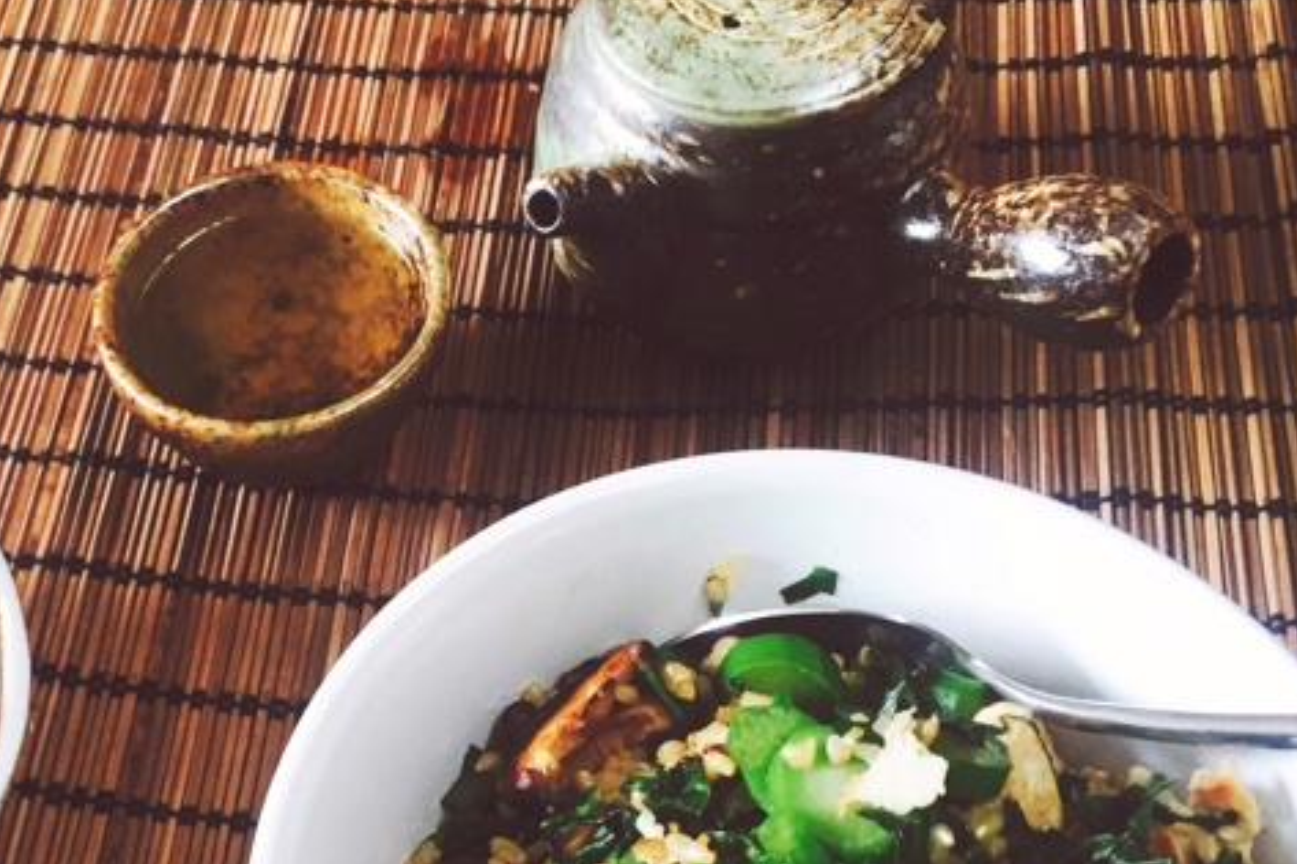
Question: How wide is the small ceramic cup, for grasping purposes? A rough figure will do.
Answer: 70 millimetres

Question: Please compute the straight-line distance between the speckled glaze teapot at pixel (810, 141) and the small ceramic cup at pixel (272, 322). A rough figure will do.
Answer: 113 millimetres

